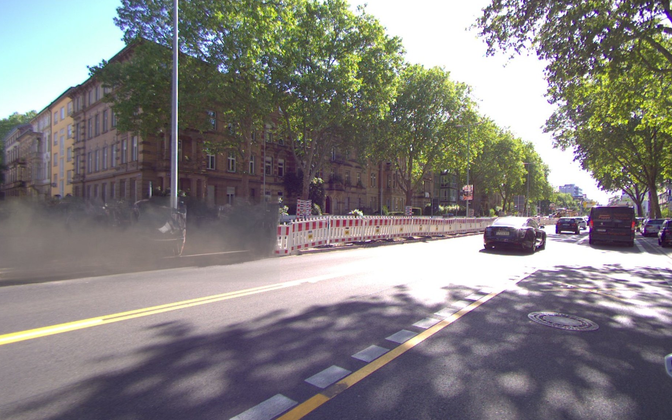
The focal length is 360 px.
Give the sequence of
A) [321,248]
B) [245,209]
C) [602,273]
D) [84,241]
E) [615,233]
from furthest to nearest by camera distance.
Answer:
[245,209]
[615,233]
[84,241]
[321,248]
[602,273]

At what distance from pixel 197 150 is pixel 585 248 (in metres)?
30.7

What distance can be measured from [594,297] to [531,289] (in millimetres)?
991

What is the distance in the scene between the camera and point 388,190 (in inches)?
2434

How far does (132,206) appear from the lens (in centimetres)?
3043

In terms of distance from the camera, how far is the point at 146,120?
24424 millimetres

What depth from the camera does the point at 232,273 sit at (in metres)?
7.63

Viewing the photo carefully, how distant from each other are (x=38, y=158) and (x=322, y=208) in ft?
144

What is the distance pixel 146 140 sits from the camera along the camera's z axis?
29.9m

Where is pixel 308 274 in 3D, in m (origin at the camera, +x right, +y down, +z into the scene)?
(-0.60, 1.33, 7.71)

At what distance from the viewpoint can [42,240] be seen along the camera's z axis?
59.1 feet

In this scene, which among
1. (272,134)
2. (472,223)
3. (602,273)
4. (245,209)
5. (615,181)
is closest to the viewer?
(602,273)

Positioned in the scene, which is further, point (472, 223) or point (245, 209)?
point (245, 209)

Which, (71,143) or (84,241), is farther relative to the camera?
(71,143)

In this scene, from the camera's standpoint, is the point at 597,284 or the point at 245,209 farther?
the point at 245,209

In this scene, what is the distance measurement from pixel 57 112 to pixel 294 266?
55.0m

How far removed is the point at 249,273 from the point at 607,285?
755 centimetres

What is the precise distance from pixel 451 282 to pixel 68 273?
7.84 metres

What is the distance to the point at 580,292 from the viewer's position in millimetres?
6803

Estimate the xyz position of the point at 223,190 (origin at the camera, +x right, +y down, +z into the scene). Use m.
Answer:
(-11.64, -1.92, 37.25)

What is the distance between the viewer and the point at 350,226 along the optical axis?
563 inches

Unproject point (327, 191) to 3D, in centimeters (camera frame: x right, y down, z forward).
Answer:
(-119, -250, 5048)

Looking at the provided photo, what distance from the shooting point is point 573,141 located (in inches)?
1657
